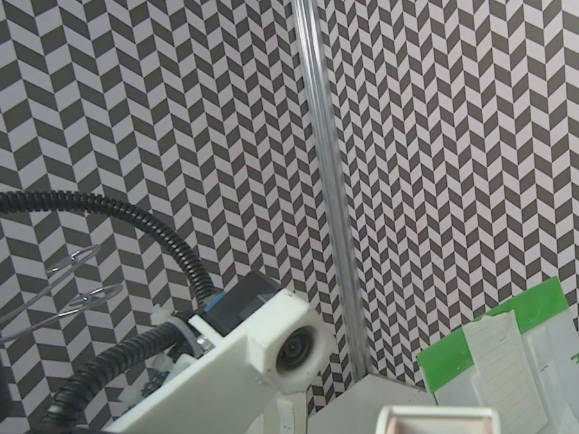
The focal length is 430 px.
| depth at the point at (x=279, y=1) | 30.5 inches. |
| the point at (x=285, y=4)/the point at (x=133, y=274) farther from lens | The point at (x=285, y=4). |
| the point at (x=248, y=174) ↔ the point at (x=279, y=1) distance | 11.3 inches. |
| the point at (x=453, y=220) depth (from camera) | 24.5 inches. |
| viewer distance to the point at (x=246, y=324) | 7.4 inches. |
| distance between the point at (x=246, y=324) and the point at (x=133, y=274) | 19.7 inches. |
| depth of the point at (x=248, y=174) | 29.3 inches. |
